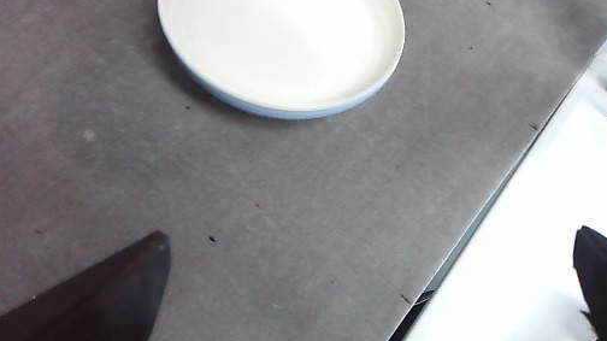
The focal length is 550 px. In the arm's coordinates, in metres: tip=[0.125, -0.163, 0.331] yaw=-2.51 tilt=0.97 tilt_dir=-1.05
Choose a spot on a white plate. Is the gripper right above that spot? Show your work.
White plate: pixel (275, 22)
Where the gripper would land: below the picture
Error right in the picture ≈ -0.054 m
Error up in the picture ≈ 0.324 m
Picture right, in the arm's axes = (cos(yaw), sin(yaw)) = (cos(-2.51), sin(-2.51)) = (-0.807, -0.590)
Picture up, in the arm's axes = (-sin(yaw), cos(yaw)) = (0.590, -0.807)
Move = error right × picture right + error up × picture up = -0.054 × (-0.807, -0.590) + 0.324 × (0.590, -0.807) = (0.235, -0.230) m
New position = tip + move = (0.125, -0.163) + (0.235, -0.230) = (0.360, -0.393) m
Length of the move = √(0.235² + (-0.230)²) = 0.329 m
Lined up (within 0.02 m)? 0.329 ≥ 0.02, so no
